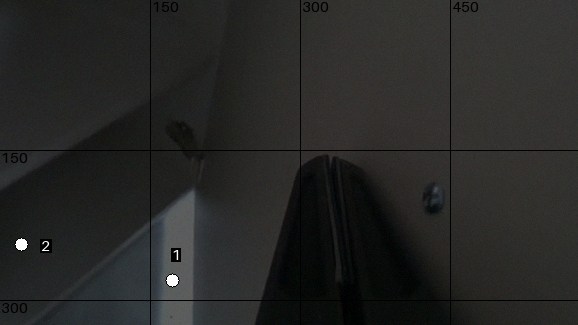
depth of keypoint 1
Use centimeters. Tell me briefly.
About 73.5 centimeters.
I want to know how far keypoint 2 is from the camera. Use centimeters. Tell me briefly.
Roughly 58.0 centimeters from the viewpoint.
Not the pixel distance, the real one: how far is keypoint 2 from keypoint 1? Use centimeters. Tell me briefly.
24.7 centimeters
